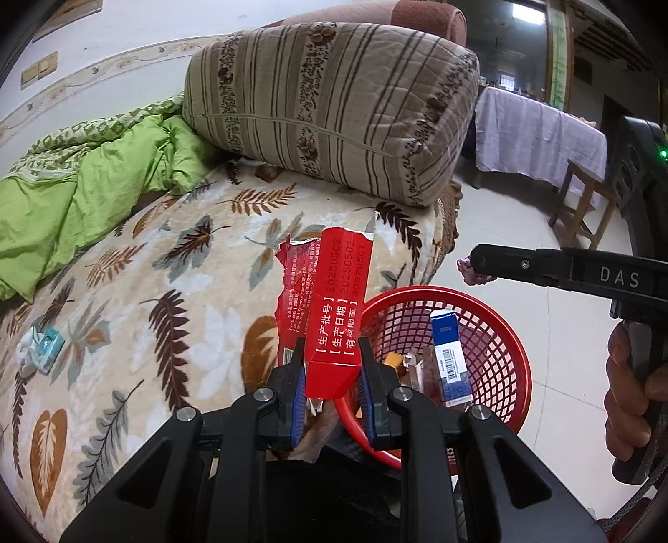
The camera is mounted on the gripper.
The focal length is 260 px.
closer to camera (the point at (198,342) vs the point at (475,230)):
the point at (198,342)
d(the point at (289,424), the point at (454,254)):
111 cm
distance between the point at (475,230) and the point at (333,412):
123 cm
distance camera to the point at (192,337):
25 cm
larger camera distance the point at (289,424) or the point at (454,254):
the point at (454,254)
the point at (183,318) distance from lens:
27 cm
